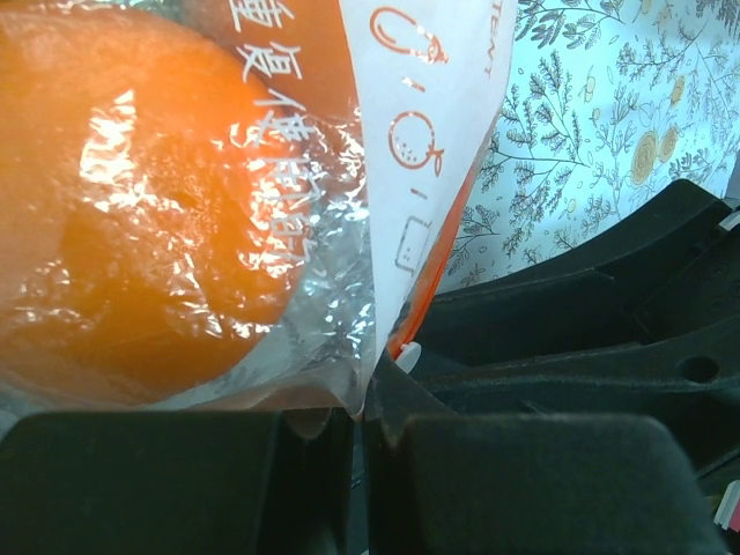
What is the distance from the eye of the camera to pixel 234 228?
7.8 centimetres

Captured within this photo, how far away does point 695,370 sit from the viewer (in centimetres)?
12.3

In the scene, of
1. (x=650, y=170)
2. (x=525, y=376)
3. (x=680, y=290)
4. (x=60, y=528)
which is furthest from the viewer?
(x=650, y=170)

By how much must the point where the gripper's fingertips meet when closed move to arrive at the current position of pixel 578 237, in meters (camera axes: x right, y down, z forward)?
(0.145, -0.047, 0.149)

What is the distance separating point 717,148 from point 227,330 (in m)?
0.509

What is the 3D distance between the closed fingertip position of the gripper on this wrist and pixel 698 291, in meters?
0.118

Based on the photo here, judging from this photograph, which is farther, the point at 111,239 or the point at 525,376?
the point at 525,376

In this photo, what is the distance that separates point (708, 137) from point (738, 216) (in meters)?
0.325

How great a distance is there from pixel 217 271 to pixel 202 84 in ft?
0.099

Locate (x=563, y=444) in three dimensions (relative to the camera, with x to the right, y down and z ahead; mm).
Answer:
(15, 12, 32)

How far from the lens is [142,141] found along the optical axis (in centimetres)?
6.9

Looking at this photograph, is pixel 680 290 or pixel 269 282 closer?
pixel 269 282

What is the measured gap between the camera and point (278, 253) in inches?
3.29

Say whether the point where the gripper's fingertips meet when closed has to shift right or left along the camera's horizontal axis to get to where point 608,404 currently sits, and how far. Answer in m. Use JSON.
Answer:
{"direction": "right", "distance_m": 0.073}

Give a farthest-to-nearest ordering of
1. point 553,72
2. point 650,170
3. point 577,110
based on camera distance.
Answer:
point 650,170, point 577,110, point 553,72

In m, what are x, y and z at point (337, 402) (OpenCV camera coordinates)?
(-0.004, 0.023, 0.085)

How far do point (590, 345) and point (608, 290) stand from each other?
2.7cm

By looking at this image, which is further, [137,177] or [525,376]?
[525,376]

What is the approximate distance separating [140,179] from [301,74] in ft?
0.105

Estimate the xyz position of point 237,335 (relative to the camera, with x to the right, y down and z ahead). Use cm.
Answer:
(-2.3, 1.0, 8.3)

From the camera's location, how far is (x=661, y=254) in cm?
16.0

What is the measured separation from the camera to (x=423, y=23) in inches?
3.33

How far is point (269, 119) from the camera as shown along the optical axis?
0.077 m

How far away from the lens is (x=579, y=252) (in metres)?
0.170

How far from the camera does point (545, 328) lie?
17.5 centimetres

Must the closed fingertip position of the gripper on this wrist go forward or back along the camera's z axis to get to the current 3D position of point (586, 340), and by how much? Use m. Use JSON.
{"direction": "forward", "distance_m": 0.031}
